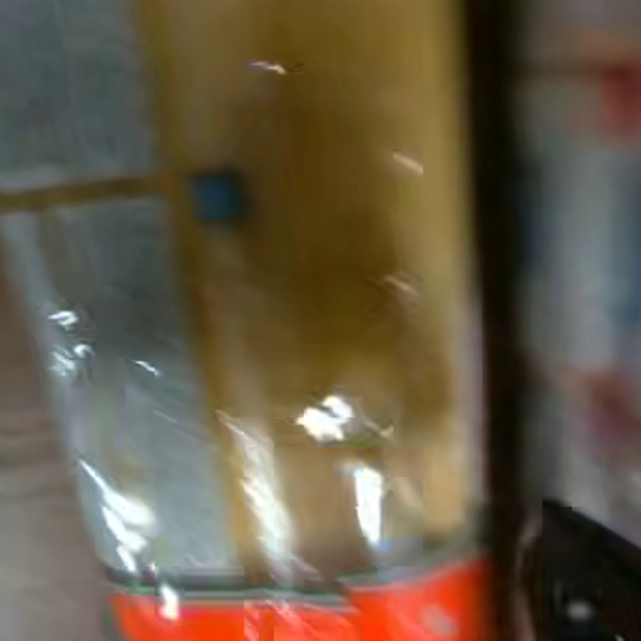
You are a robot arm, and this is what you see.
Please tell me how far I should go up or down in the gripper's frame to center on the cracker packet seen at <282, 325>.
26 millimetres up
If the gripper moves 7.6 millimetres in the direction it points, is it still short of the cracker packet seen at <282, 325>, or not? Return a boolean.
true
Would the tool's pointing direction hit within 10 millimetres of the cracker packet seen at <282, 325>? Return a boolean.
false
